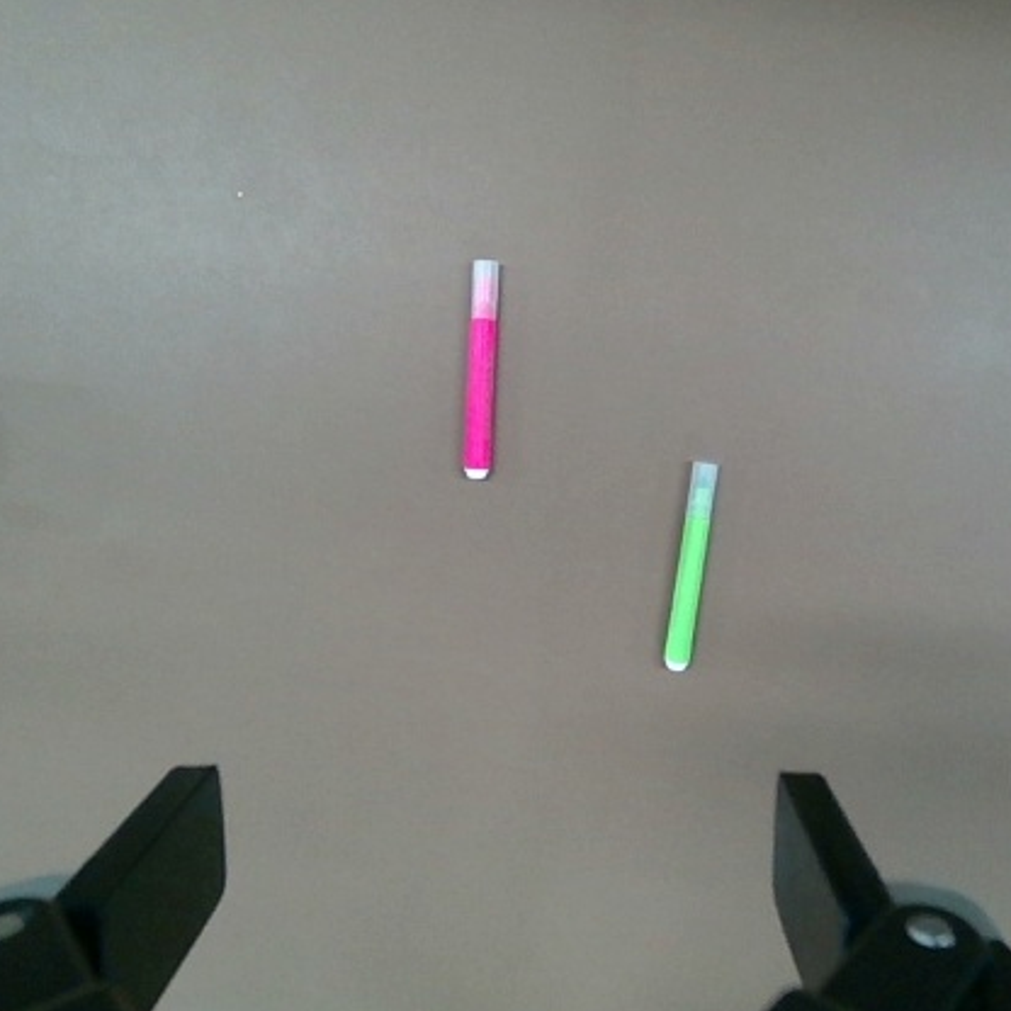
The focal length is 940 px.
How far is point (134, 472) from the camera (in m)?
0.585
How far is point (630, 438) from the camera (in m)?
0.587
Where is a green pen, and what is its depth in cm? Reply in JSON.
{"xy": [703, 472], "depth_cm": 58.3}
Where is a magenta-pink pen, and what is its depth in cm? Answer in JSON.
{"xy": [487, 273], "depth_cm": 57.1}
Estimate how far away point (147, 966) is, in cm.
12.4
